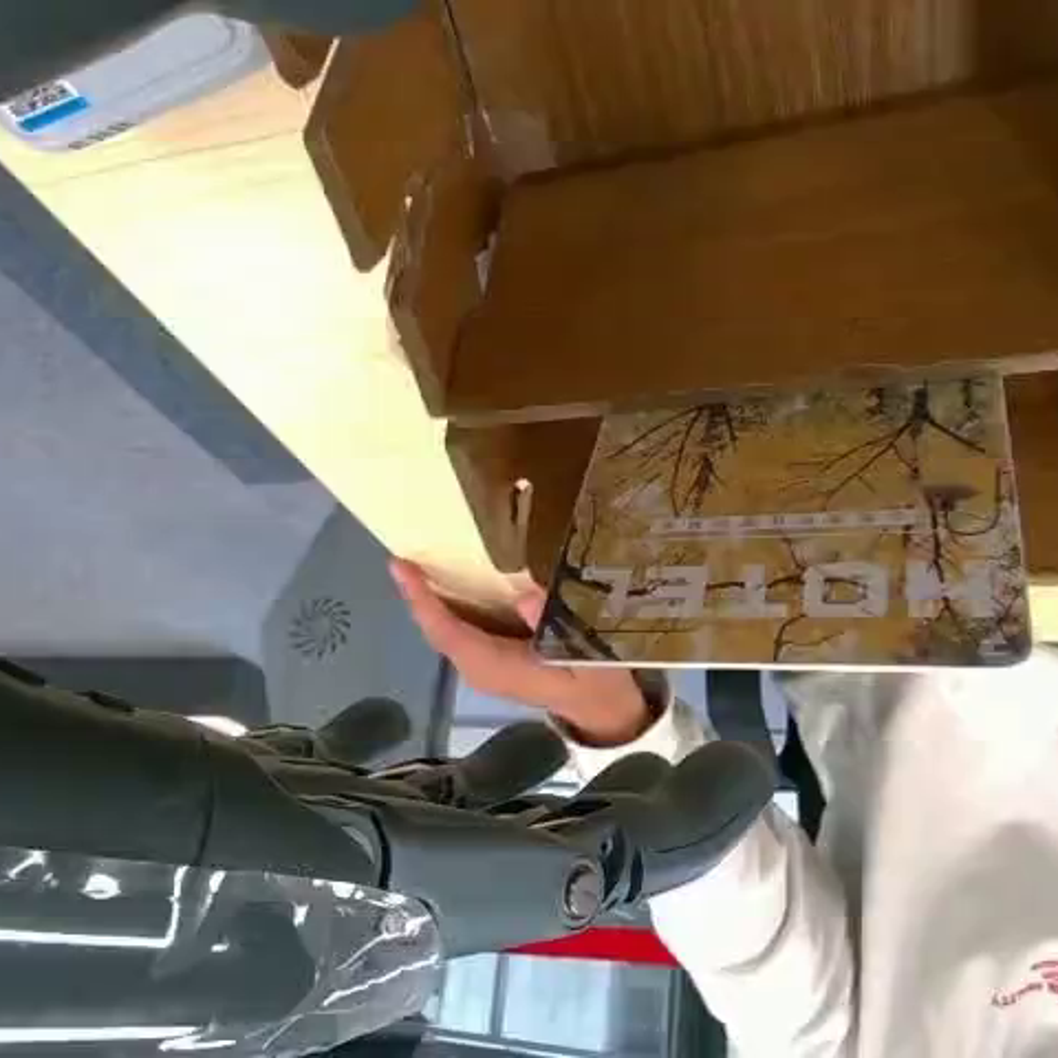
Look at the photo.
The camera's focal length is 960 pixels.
true width of the hotel card: 54 mm
